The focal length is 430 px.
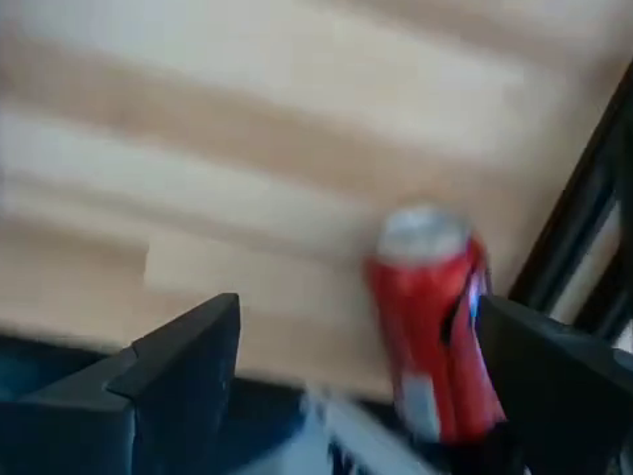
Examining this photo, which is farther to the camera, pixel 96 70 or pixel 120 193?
pixel 120 193

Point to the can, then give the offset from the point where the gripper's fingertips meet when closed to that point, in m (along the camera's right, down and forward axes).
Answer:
[426, 323], offset (0.045, 0.026, 0.111)

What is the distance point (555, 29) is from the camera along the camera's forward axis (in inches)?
8.32

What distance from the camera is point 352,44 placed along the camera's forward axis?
0.211 metres

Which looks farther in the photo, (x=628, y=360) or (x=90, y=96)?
(x=90, y=96)

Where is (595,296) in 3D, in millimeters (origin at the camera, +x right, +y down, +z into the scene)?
(177, 37, 269)

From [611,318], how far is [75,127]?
1.092ft

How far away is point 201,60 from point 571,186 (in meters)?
0.214

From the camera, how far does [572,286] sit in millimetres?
267

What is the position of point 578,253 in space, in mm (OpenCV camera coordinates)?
(153, 10, 249)

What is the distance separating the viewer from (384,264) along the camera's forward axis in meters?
0.236

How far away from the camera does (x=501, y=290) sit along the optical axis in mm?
277

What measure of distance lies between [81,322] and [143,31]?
18.0cm

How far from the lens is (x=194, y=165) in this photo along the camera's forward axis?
0.766 ft

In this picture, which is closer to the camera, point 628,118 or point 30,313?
point 628,118

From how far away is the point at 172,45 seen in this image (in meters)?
0.208

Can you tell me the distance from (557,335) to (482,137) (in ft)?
0.577

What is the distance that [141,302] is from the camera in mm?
268
